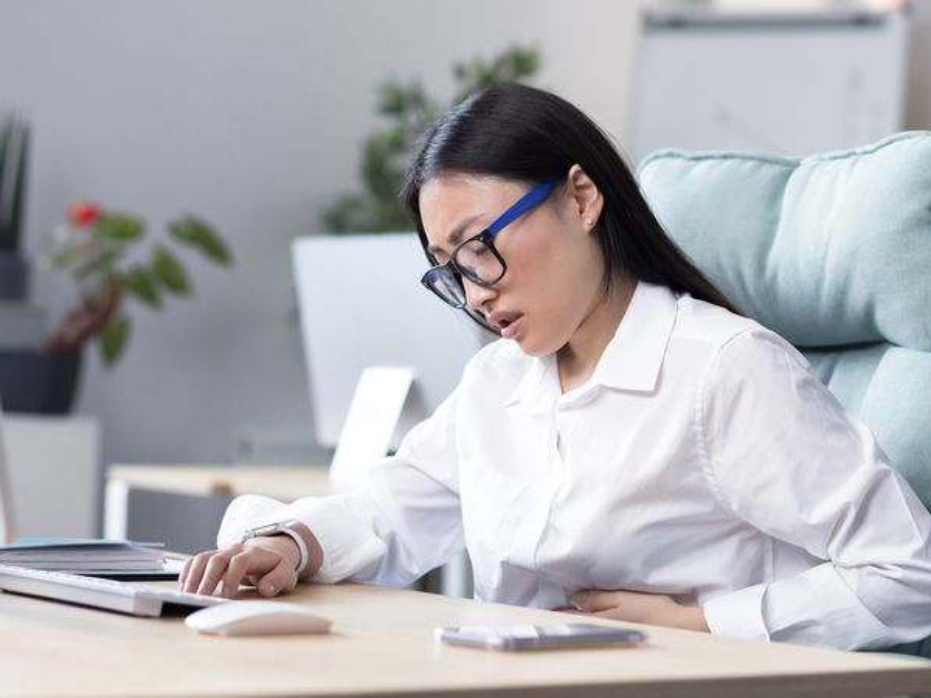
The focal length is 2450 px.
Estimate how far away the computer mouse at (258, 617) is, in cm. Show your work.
Edge pixels: (185, 621), (331, 621)
Actual size parallel to the image plane: about 11.5 cm
Size in pixels = 331 - 185 = 146 px
Depth = focal length * actual size / size in pixels = 2450 * 11.5 / 146 = 193.0 cm
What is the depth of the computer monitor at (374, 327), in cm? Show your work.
Edge pixels: (331, 235), (331, 447)
Actual size parallel to the image plane: about 31.9 cm
Size in pixels = 447 - 235 = 212 px
Depth = focal length * actual size / size in pixels = 2450 * 31.9 / 212 = 368.7 cm
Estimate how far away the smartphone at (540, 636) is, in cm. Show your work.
Edge pixels: (436, 640), (646, 634)
Actual size parallel to the image plane: about 16.1 cm
Size in pixels = sqrt((646 - 436)^2 + (640 - 634)^2) = 210 px
Depth = focal length * actual size / size in pixels = 2450 * 16.1 / 210 = 187.8 cm
